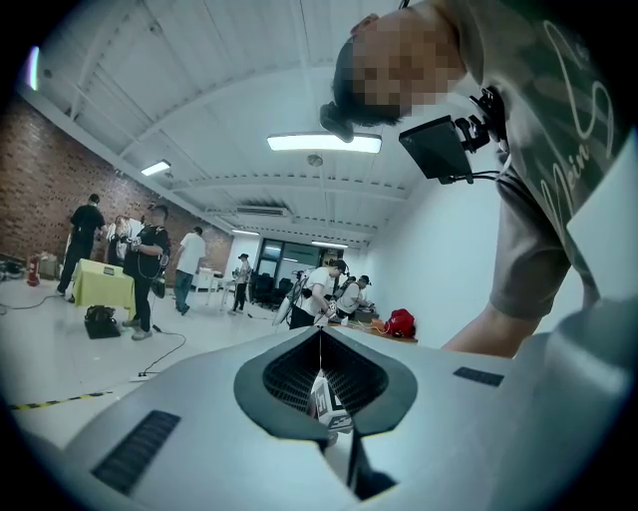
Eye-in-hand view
Point column 388, row 135 is at a depth of one hundred forty-two centimetres.
The range from the camera to point column 407, row 182 is two hundred ten centimetres.
The camera sees point column 245, row 247 at a depth of four hundred eighty-nine centimetres.
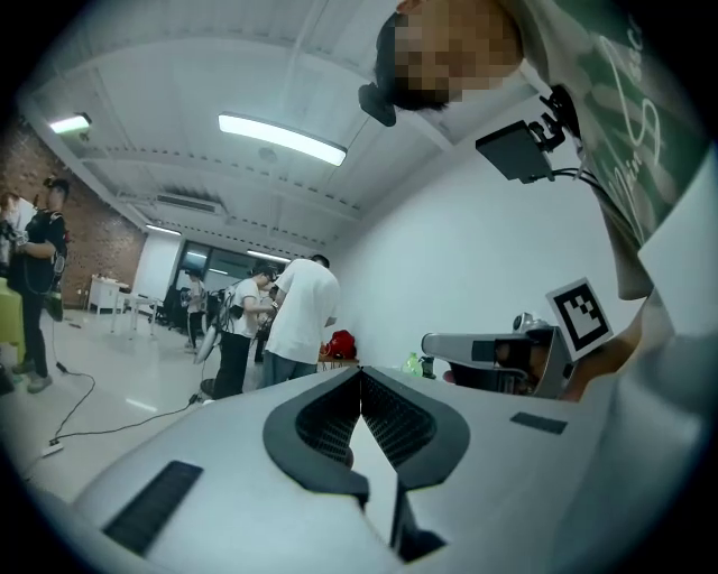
Point column 255, row 212 is at a depth of three hundred six centimetres.
The range from the camera to point column 310, row 136 is one hundred eleven centimetres.
The camera sees point column 307, row 198 at a depth of two hundred thirty-two centimetres.
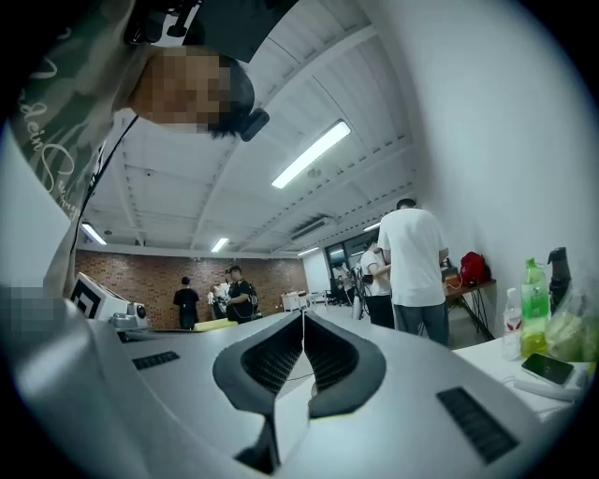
Point column 211, row 208 is at a depth of two hundred fifty-six centimetres.
The range from the camera to point column 256, row 229 is four hundred six centimetres.
The camera sees point column 315, row 144 at a depth of one hundred thirty-three centimetres.
